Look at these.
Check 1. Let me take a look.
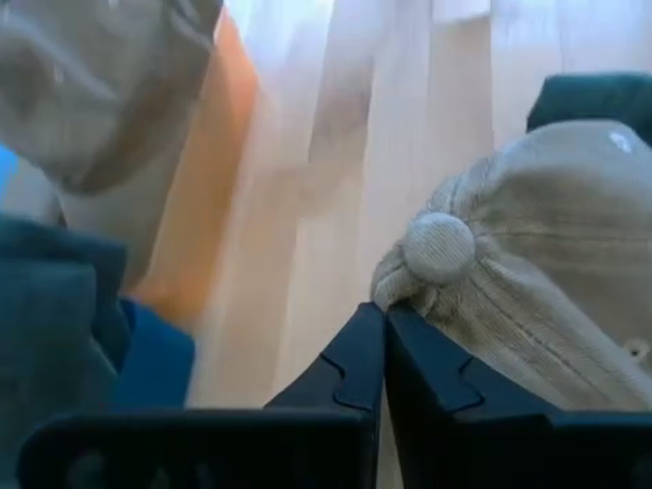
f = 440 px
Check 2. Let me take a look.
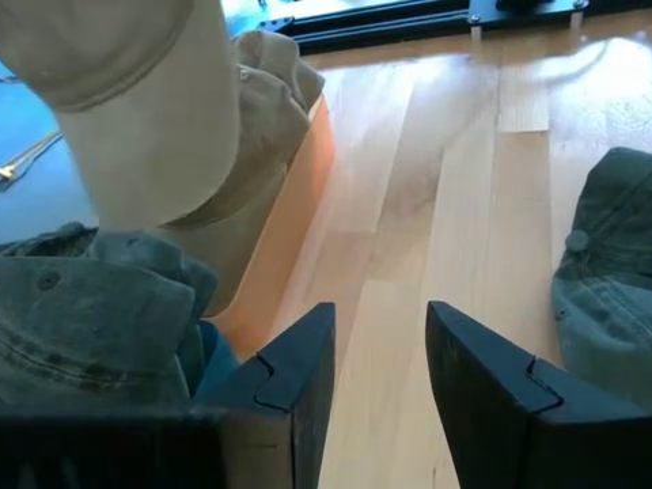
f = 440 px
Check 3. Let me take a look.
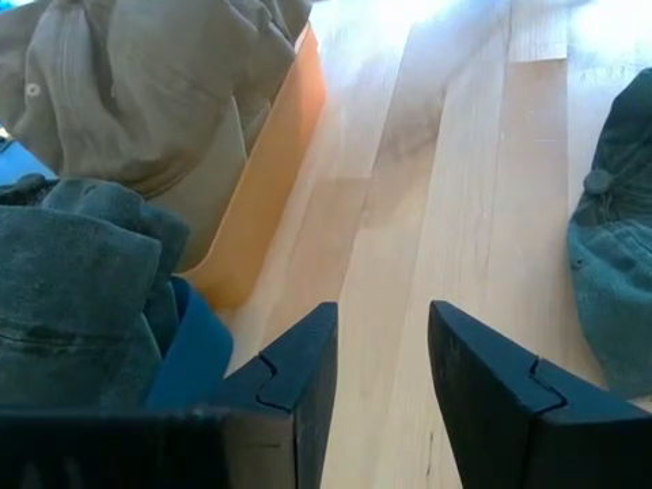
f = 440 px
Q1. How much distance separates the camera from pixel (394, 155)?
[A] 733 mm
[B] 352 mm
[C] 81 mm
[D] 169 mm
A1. [B] 352 mm

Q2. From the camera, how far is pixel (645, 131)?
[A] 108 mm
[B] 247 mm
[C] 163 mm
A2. [B] 247 mm

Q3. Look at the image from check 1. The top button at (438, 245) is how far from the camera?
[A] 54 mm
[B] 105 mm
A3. [B] 105 mm

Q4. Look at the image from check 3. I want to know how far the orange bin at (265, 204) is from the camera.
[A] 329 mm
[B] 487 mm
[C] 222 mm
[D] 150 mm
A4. [A] 329 mm

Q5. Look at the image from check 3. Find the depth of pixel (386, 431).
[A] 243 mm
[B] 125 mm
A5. [A] 243 mm

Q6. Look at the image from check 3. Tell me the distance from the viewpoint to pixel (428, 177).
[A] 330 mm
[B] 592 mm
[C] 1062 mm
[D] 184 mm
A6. [A] 330 mm

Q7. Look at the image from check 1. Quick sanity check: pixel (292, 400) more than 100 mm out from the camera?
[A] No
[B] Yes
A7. [A] No

